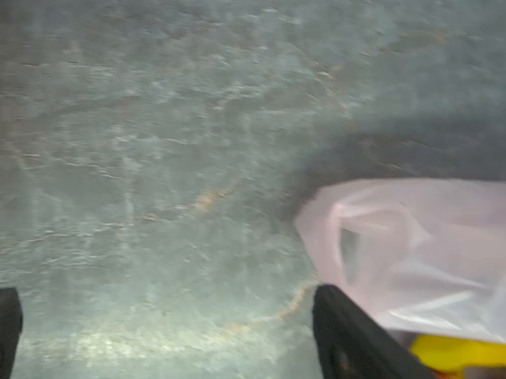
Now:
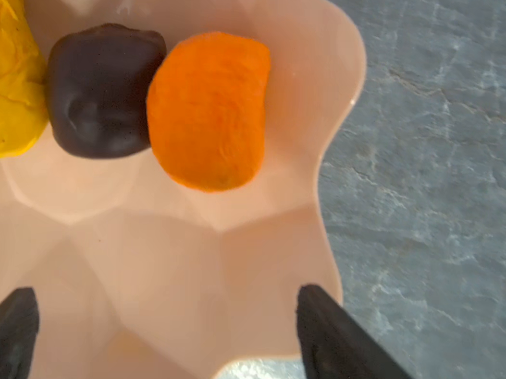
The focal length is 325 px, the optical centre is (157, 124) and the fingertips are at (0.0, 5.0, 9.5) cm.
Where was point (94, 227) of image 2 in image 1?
out of view
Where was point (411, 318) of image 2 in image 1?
[150, 152]
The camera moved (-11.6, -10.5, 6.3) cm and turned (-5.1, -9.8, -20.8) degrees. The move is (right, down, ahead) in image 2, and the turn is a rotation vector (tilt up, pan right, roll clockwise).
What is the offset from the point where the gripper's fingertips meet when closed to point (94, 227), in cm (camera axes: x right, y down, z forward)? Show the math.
In image 1: out of view, so can't triangulate
Estimated depth ~ 18.2 cm
Right of the camera ~ -3.5 cm
Down from the camera ~ 5.4 cm
From the fingertips = (right, down, depth) - fingertips = (-3.5, 5.4, 18.2) - (0.0, 5.0, 9.5) = (-3.5, 0.4, 8.7) cm
Between the fingers? no
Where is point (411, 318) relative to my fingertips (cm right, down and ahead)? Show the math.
In image 1: (150, 152)
Lens distortion: small
Without the rotation = (150, 152) rotated by (5.1, 9.8, 20.8) degrees = (200, 129)
Parallax in x = 200 - 411 = -211 px
Pixels from centre = 200 - 157 = 43 px
Depth = (focal length * move right - pixels from centre * move ahead) / parallax = (325 * (-11.6) - 43 * 6.3) / (-211) = (-3770 - 270.9) / (-211) = -4040.9 / (-211) = 19.2 cm
Right of the camera ~ 15.1 cm
Down from the camera ~ 10.9 cm
From the fingertips = (right, down, depth) - fingertips = (15.1, 10.9, 19.2) - (0.0, 5.0, 9.5) = (15.1, 5.9, 9.7) cm
Between the fingers? no
